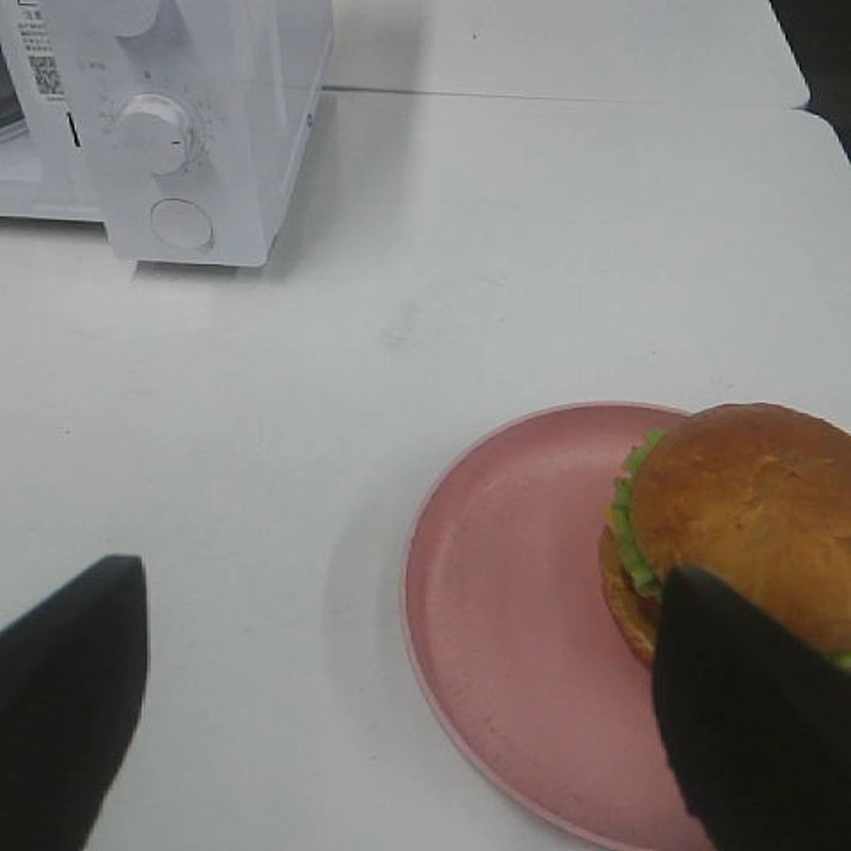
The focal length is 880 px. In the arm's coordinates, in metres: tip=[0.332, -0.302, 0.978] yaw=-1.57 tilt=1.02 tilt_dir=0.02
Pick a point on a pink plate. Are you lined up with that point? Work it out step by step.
Pink plate: pixel (500, 605)
Spot straight below the gripper: below the image
Offset right in the image ≈ 0.037 m
Offset up in the image ≈ 0.112 m
Image right, in the arm's axes = (cos(yaw), sin(yaw)) = (cos(-1.57), sin(-1.57)) = (0.001, -1.000)
Image up, in the arm's axes = (-sin(yaw), cos(yaw)) = (1.000, 0.001)
Move = offset right × image right + offset up × image up = 0.037 × (0.001, -1.000) + 0.112 × (1.000, 0.001) = (0.112, -0.037) m
Goal = tip + move = (0.332, -0.302) + (0.112, -0.037) = (0.444, -0.339) m
Length of the move = √(0.112² + (-0.037)²) = 0.118 m
Lined up (within 0.02 m)? 0.118 ≥ 0.02, so no
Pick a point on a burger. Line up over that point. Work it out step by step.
Burger: pixel (775, 506)
Spot straight below the gripper: below the image
Offset right in the image ≈ 0.116 m
Offset up in the image ≈ 0.097 m
Image right, in the arm's axes = (cos(yaw), sin(yaw)) = (cos(-1.57), sin(-1.57)) = (0.001, -1.000)
Image up, in the arm's axes = (-sin(yaw), cos(yaw)) = (1.000, 0.001)
Move = offset right × image right + offset up × image up = 0.116 × (0.001, -1.000) + 0.097 × (1.000, 0.001) = (0.097, -0.116) m
Goal = tip + move = (0.332, -0.302) + (0.097, -0.116) = (0.429, -0.418) m
Length of the move = √(0.097² + (-0.116)²) = 0.151 m
Lined up to begin with (within 0.02 m)? 0.151 ≥ 0.02, so no
